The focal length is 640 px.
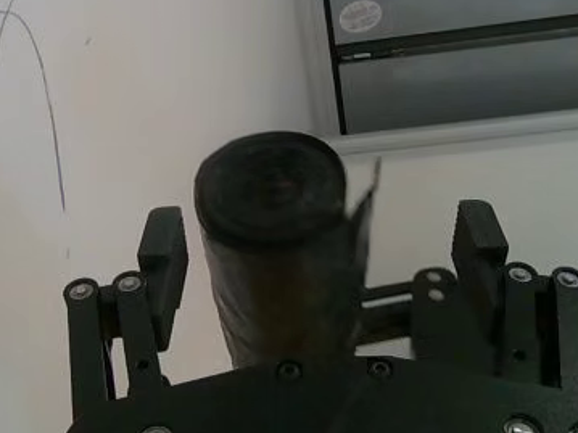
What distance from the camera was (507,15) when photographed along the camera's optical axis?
1.078 meters

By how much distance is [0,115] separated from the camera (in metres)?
0.292

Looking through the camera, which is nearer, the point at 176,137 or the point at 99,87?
the point at 99,87

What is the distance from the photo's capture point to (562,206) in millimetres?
854

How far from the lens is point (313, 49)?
1066mm

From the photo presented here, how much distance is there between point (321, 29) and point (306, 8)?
0.052m

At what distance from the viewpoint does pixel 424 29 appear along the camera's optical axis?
110.5 cm

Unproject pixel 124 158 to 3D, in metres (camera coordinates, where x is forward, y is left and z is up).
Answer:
(0.421, 0.109, 0.039)

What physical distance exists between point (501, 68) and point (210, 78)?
72.6 centimetres

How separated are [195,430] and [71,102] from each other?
0.273 meters

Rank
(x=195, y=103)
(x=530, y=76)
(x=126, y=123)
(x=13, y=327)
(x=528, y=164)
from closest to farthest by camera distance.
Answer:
(x=13, y=327), (x=126, y=123), (x=195, y=103), (x=528, y=164), (x=530, y=76)

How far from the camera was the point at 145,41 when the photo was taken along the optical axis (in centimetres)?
44.5

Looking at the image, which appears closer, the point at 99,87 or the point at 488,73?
the point at 99,87

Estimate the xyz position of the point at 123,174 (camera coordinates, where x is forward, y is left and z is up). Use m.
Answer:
(0.419, 0.109, 0.028)

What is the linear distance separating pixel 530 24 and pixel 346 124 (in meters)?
0.374

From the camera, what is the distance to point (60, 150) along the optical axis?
1.130ft

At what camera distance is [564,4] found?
3.480ft

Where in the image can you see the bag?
[272,237]
